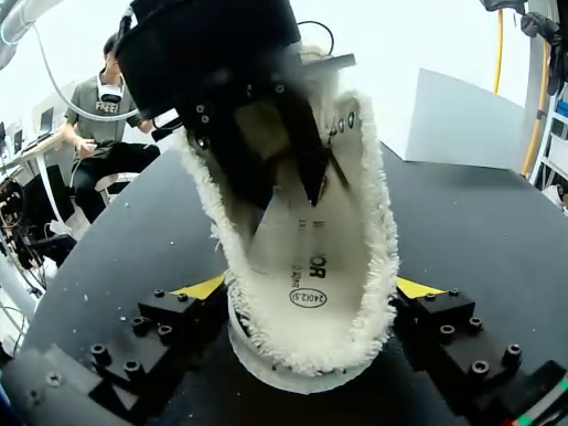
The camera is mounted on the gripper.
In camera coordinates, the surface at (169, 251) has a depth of 0.160 m.
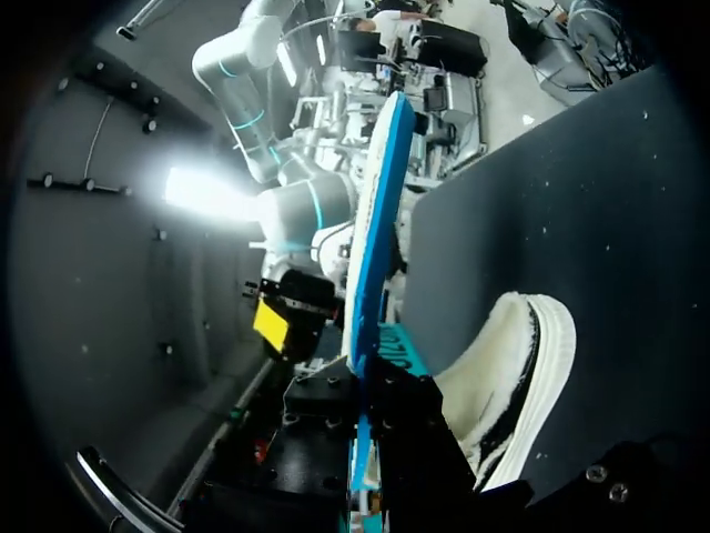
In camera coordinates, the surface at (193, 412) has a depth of 2.012 m.
